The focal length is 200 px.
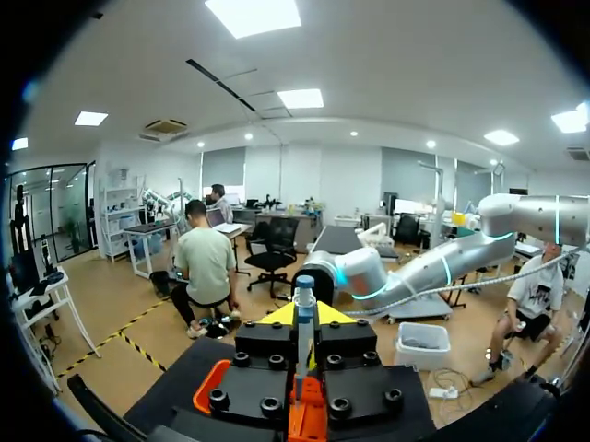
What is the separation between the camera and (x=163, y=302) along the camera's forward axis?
176.1 centimetres

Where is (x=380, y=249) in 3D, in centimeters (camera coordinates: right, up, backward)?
(65.2, -16.0, -158.1)

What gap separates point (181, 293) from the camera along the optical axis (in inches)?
55.48

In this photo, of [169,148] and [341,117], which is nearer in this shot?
[341,117]

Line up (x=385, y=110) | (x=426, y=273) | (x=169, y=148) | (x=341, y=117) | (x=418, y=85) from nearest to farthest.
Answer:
(x=426, y=273)
(x=418, y=85)
(x=385, y=110)
(x=341, y=117)
(x=169, y=148)

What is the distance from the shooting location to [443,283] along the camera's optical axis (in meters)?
0.363

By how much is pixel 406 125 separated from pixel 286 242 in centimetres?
300.0

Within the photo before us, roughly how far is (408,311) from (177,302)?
221.1cm

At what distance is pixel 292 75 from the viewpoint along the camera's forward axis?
1.778 m

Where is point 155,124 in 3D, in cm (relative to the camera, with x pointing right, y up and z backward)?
(-273.7, 195.0, -242.4)

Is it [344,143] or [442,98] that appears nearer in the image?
[442,98]

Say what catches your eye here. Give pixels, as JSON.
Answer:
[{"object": "pipette", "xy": [302, 293]}]

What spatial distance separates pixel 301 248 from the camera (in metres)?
3.857

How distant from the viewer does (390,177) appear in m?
4.682

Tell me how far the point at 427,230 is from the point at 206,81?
17.924 ft

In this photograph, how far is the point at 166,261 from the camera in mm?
2899

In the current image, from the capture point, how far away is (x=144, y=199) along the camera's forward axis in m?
1.877

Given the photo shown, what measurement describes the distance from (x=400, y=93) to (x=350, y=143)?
2.748 meters
